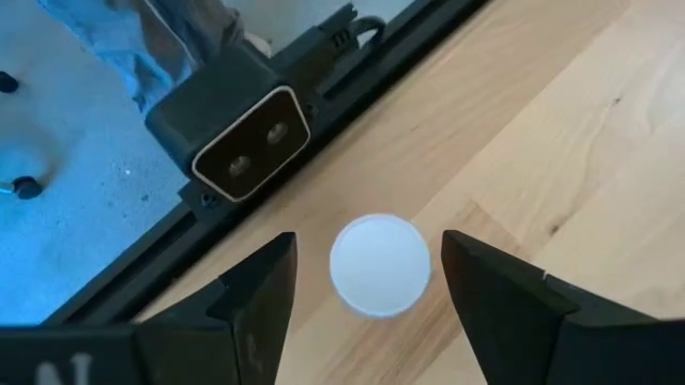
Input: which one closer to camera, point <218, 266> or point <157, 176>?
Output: point <218, 266>
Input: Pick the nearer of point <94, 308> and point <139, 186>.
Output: point <94, 308>
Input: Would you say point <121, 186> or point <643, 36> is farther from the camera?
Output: point <121, 186>
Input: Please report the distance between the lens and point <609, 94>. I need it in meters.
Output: 0.159
